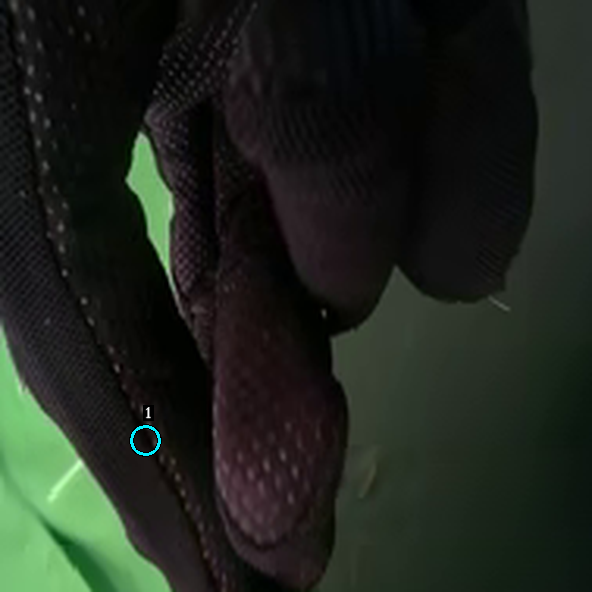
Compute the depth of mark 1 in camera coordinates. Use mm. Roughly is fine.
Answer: Its depth is about 64 mm.
